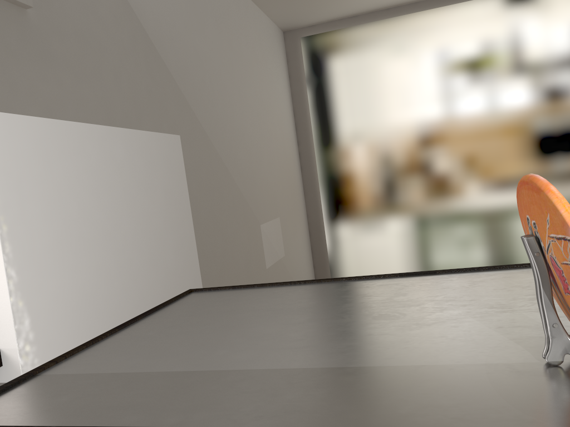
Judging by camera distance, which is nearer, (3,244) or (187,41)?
(3,244)

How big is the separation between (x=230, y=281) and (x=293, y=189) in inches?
66.0

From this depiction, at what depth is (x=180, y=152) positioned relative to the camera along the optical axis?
2.30m

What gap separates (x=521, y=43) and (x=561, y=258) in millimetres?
4132

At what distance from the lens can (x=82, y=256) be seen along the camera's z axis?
158 cm

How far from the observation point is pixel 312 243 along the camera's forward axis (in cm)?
459

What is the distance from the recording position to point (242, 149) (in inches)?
122

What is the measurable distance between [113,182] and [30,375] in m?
1.19

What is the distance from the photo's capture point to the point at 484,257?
164 inches

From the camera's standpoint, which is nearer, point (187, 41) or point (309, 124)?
point (187, 41)

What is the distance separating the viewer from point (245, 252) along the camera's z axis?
296 cm

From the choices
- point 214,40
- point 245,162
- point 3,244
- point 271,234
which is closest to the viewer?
point 3,244

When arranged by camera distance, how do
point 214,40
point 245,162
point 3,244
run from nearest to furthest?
point 3,244
point 214,40
point 245,162

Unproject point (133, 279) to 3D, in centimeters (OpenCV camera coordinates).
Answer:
(-56, 25, 183)

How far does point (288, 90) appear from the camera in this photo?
4.44 meters

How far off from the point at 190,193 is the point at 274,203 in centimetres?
133

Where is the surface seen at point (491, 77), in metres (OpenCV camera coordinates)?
(1.69, -1.12, 4.04)

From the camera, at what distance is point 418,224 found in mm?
4293

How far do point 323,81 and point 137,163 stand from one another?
2.81 metres

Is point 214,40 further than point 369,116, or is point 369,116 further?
point 369,116

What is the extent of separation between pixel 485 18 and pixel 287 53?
66.3 inches

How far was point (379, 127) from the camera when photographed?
170 inches

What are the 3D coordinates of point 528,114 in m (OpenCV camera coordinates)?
(1.97, -0.80, 3.99)
